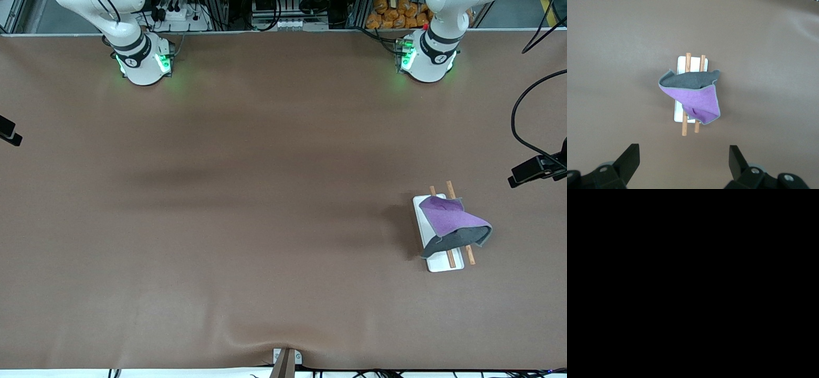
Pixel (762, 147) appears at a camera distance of 61 centimetres.
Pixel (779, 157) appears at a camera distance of 62 centimetres.
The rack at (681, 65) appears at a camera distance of 55 centimetres.
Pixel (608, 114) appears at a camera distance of 57 centimetres.
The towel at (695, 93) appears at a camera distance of 40 centimetres.
